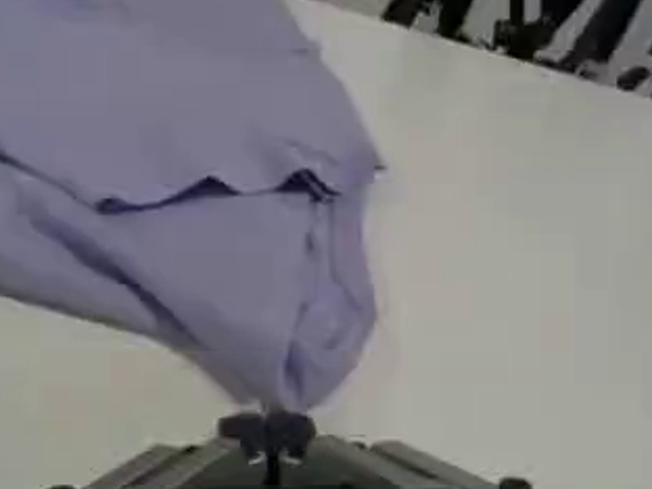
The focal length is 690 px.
[request] Is the distance from the camera to the spot at pixel (x=640, y=182) greater than the distance to the spot at pixel (x=406, y=53)?
[reply] no
[request] Compute the depth of the spot at pixel (x=500, y=335) in camera coordinates. Answer in mm. Digits only.
[reply] 317
[request] How big is the depth gap between the spot at pixel (x=573, y=260) and the spot at pixel (x=366, y=427)? Answer in mm. Digits only.
[reply] 141
